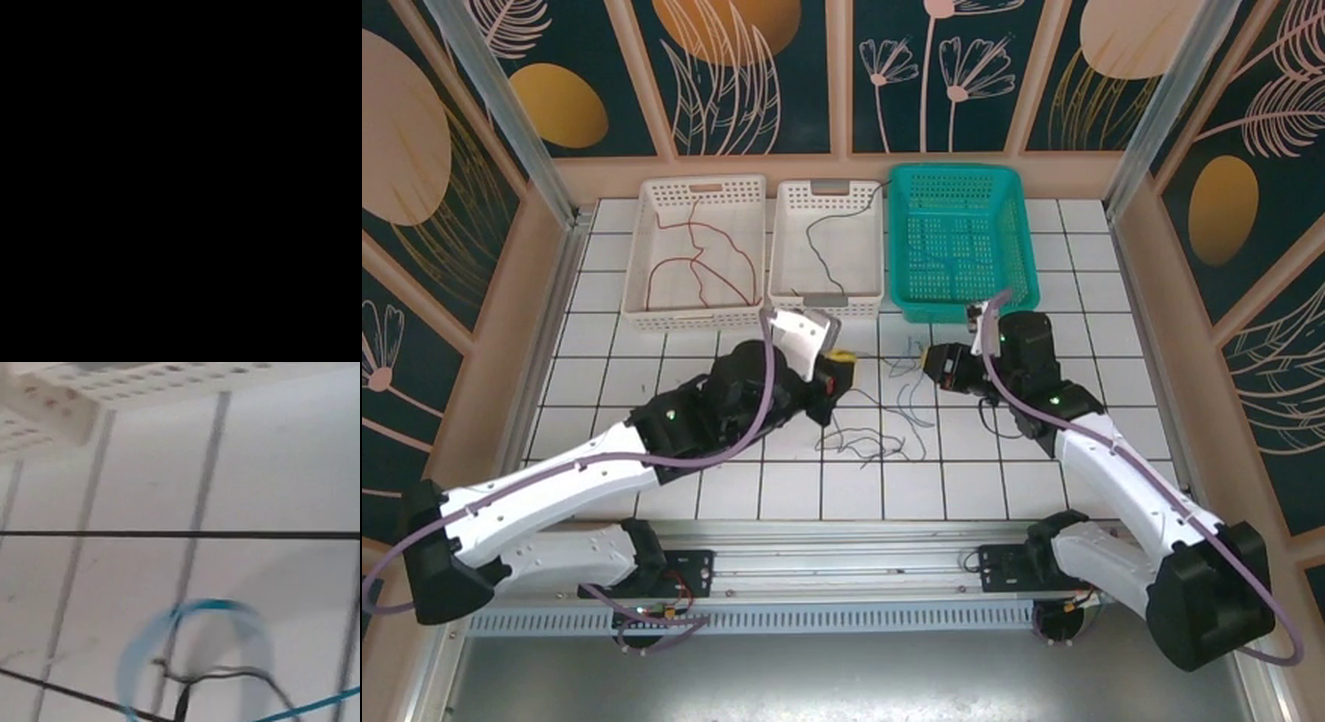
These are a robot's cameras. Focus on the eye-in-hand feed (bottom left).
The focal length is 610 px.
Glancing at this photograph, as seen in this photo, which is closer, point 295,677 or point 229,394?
point 295,677

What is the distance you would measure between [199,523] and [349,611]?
0.103 metres

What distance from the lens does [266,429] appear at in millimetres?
323

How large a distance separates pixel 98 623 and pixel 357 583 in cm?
16.3

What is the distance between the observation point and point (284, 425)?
0.315 meters

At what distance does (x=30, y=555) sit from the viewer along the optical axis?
433mm

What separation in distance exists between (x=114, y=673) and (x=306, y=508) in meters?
0.142

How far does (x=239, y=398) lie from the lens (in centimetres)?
34.2

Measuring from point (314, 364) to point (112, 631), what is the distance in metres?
0.179

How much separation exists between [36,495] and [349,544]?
0.843 ft

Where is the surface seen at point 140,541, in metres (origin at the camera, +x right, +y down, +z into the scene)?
(-0.024, 0.000, 0.361)

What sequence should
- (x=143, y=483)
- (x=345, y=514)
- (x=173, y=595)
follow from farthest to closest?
(x=143, y=483) > (x=173, y=595) > (x=345, y=514)

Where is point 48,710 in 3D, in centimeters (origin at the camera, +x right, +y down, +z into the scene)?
(-8.1, 10.4, 37.0)

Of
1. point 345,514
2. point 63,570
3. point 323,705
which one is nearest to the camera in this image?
point 323,705

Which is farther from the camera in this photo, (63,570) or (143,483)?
(63,570)

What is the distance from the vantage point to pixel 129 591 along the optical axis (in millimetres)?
355

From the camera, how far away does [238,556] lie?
0.309 m

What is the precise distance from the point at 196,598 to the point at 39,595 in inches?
5.48

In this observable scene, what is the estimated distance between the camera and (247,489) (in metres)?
0.319

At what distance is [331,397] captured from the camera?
0.302 m

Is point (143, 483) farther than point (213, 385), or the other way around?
point (143, 483)

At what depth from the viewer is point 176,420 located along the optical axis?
0.372 meters

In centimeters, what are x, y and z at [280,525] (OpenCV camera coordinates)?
(4.8, -0.8, 29.9)
